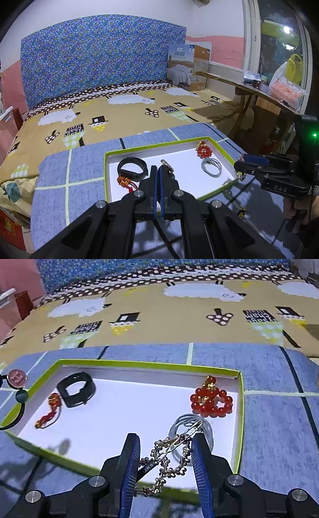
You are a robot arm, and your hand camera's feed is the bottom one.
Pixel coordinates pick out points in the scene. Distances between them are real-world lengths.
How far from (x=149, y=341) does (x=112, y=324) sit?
0.194 metres

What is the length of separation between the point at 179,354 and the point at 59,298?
1.051m

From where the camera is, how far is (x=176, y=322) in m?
0.597

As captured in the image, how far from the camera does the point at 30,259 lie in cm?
110.5

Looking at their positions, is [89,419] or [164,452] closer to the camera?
[164,452]

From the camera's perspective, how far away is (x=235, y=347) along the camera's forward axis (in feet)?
1.087

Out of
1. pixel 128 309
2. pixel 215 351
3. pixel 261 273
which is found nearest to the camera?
pixel 215 351

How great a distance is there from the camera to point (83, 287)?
3.756 ft

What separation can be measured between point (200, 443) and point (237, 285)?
3.144ft

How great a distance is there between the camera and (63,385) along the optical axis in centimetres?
29.7

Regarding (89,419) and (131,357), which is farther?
(131,357)

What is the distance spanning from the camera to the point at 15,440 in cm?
22.6

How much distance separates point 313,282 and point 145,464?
1.247m

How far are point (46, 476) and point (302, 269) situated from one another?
1.403 metres

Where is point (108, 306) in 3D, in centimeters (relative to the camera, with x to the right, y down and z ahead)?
(-20.7, -33.6, 81.4)

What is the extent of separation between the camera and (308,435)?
189 mm

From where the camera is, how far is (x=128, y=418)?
251mm

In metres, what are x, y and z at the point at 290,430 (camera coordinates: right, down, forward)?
(0.143, 0.047, 0.199)

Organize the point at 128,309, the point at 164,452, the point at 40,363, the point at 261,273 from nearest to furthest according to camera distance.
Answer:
1. the point at 164,452
2. the point at 40,363
3. the point at 128,309
4. the point at 261,273

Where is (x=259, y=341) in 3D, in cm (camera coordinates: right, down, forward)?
(23.5, -11.0, 46.2)

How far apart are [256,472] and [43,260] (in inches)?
63.92

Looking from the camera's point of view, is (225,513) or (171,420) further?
(171,420)

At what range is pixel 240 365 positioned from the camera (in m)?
0.293
